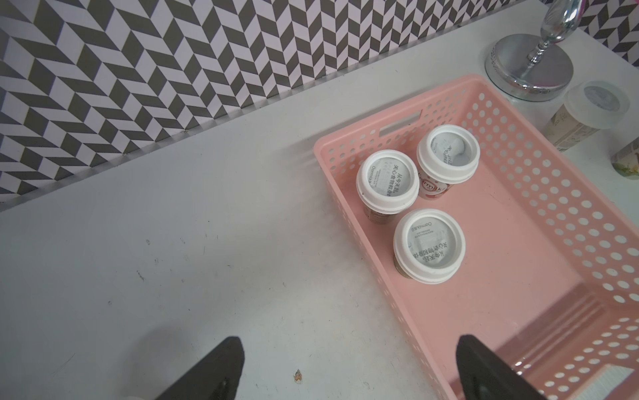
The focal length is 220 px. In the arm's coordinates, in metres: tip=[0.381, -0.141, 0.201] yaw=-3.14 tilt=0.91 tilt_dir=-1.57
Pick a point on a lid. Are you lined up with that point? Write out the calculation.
Lid: at (429, 242)
Going straight down, the gripper lands at: (336, 331)
Gap right in the image ≈ 0.096 m
Gap up in the image ≈ 0.079 m
Image right, in the arm's axes = (cos(yaw), sin(yaw)) = (cos(-3.14), sin(-3.14)) = (-1.000, -0.002)
Image up, in the arm's axes = (-sin(yaw), cos(yaw)) = (0.002, -1.000)
Move = gap right · image right + gap up · image up = 0.096 · (-1.000, -0.002) + 0.079 · (0.002, -1.000) = (-0.096, -0.079) m
Target = tip + move = (0.381, -0.141) + (-0.096, -0.079) = (0.285, -0.220) m
Length of the move = √((-0.096)² + (-0.079)²) = 0.124 m
Lined up (within 0.02 m)? 0.124 ≥ 0.02, so no
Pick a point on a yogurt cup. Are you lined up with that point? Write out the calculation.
Yogurt cup: at (449, 147)
Going straight down, the gripper lands at: (336, 331)
Gap right in the image ≈ 0.143 m
Gap up in the image ≈ 0.196 m
Image right, in the arm's axes = (cos(yaw), sin(yaw)) = (cos(-3.14), sin(-3.14)) = (-1.000, -0.002)
Image up, in the arm's axes = (-sin(yaw), cos(yaw)) = (0.002, -1.000)
Move = gap right · image right + gap up · image up = 0.143 · (-1.000, -0.002) + 0.196 · (0.002, -1.000) = (-0.143, -0.196) m
Target = tip + move = (0.381, -0.141) + (-0.143, -0.196) = (0.238, -0.337) m
Length of the move = √((-0.143)² + (-0.196)²) = 0.243 m
Lined up (within 0.02 m)? 0.243 ≥ 0.02, so no
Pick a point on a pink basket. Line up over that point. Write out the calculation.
Pink basket: at (542, 290)
Going straight down, the gripper lands at: (336, 331)
Gap right in the image ≈ 0.259 m
Gap up in the image ≈ 0.043 m
Image right, in the arm's axes = (cos(yaw), sin(yaw)) = (cos(-3.14), sin(-3.14)) = (-1.000, -0.002)
Image up, in the arm's axes = (-sin(yaw), cos(yaw)) = (0.002, -1.000)
Move = gap right · image right + gap up · image up = 0.259 · (-1.000, -0.002) + 0.043 · (0.002, -1.000) = (-0.259, -0.044) m
Target = tip + move = (0.381, -0.141) + (-0.259, -0.044) = (0.122, -0.185) m
Length of the move = √((-0.259)² + (-0.044)²) = 0.263 m
Lined up before moving (within 0.02 m)? 0.263 ≥ 0.02, so no
